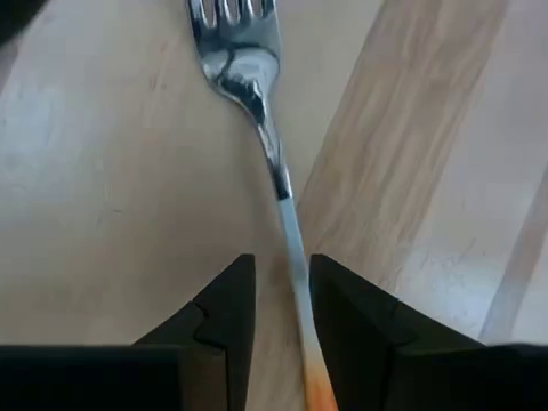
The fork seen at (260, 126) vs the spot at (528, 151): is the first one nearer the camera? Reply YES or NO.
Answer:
YES
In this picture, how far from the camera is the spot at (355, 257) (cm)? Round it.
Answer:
13
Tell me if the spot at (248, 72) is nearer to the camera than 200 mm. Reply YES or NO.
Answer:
YES
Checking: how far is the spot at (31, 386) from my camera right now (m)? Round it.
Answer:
0.03
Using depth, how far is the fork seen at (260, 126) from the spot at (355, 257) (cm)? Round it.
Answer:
6
